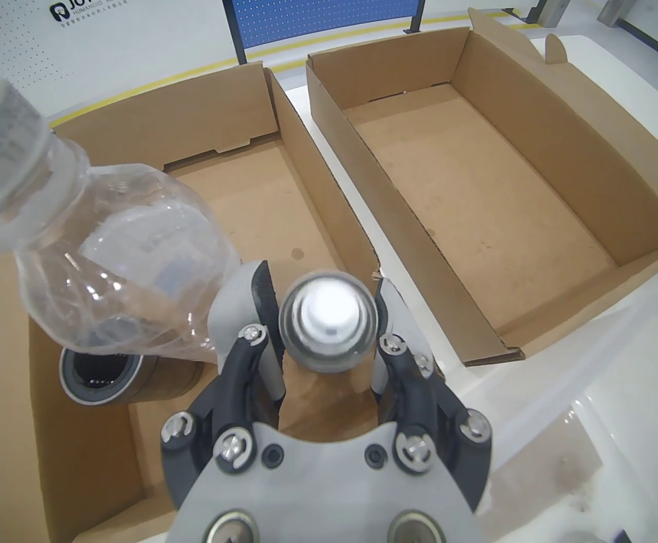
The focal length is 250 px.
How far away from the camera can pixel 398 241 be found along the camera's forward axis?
0.21m

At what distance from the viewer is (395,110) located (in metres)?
0.30

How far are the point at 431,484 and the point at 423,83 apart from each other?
409mm

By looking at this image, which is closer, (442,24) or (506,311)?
(506,311)

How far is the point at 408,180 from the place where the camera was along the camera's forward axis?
25.8 centimetres

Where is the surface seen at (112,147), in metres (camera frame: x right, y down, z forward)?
(-0.204, -0.130, 0.223)

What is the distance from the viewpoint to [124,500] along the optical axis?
14.1 centimetres

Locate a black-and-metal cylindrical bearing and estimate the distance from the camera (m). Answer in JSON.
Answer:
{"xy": [101, 366], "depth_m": 0.133}

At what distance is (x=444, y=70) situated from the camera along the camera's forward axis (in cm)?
30.0

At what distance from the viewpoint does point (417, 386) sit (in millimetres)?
76

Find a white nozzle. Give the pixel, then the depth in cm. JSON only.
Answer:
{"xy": [327, 321], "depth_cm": 9.7}

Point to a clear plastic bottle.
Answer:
[124,252]

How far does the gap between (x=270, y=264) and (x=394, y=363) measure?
0.16 meters

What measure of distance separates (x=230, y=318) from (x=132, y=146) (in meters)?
0.25

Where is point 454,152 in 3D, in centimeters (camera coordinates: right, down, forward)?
(14.8, -14.6, 27.2)

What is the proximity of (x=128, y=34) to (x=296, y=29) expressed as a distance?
1115 mm

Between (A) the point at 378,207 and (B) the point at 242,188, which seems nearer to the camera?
(A) the point at 378,207

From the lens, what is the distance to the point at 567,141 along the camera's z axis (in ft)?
0.74

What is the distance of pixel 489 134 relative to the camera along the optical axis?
282 mm

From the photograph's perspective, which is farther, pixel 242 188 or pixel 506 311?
pixel 242 188
